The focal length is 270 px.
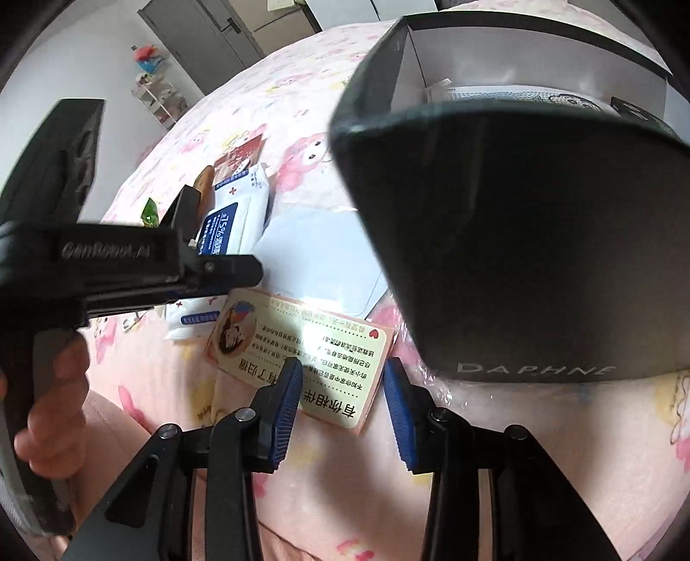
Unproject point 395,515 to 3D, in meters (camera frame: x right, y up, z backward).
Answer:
(0.025, -0.105, -0.092)

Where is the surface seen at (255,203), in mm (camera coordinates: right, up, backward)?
(-71, 74, -197)

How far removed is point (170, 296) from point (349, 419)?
0.11 metres

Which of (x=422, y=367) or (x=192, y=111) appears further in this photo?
(x=192, y=111)

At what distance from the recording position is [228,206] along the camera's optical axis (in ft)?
0.69

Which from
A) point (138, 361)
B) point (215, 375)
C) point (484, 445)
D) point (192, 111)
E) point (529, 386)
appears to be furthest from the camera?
point (192, 111)

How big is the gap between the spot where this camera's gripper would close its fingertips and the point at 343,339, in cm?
1.4

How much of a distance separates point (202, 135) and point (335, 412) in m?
0.57

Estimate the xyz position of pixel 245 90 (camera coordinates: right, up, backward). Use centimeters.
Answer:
(-25.6, 53.9, -51.2)

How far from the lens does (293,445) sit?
123mm

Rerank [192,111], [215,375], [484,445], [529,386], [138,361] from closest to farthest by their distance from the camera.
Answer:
1. [484,445]
2. [529,386]
3. [215,375]
4. [138,361]
5. [192,111]

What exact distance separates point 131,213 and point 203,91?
2.64 m

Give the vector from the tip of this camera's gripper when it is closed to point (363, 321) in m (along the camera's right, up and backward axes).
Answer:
(0.009, 0.023, -0.004)

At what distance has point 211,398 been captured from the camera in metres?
0.16

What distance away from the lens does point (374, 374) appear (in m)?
0.12

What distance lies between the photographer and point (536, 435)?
0.08 metres

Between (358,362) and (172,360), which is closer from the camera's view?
(358,362)

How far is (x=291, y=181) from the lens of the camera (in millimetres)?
205

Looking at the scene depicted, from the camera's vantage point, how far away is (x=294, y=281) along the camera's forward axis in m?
0.15

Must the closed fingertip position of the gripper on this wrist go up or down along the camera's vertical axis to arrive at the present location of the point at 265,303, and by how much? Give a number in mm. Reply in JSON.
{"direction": "up", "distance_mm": 31}

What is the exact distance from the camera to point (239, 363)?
0.499 feet

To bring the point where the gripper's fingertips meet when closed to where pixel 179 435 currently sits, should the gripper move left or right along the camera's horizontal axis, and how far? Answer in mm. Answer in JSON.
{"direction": "left", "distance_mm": 55}

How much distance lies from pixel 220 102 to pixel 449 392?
0.86m

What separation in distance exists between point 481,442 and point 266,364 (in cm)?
11.6

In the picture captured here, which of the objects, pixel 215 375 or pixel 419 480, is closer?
pixel 419 480

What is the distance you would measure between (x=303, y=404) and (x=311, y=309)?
0.05 m

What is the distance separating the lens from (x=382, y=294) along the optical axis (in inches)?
5.31
